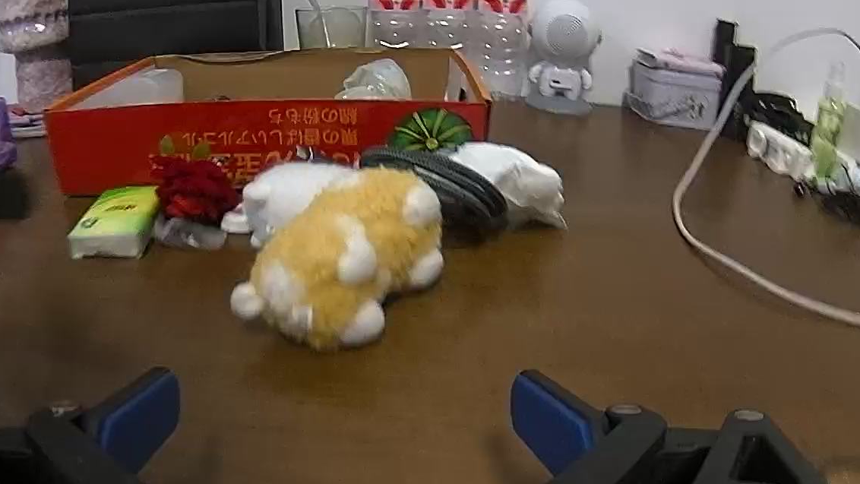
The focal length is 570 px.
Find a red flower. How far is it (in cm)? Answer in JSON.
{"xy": [194, 187], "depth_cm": 32.8}
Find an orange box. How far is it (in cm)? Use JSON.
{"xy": [268, 143], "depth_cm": 36.9}
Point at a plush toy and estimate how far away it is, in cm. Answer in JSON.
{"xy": [345, 253], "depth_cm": 22.4}
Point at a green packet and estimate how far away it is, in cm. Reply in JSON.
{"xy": [114, 219], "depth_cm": 32.3}
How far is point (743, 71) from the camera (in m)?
0.512
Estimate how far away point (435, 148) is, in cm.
36.5
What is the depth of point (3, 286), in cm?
29.2
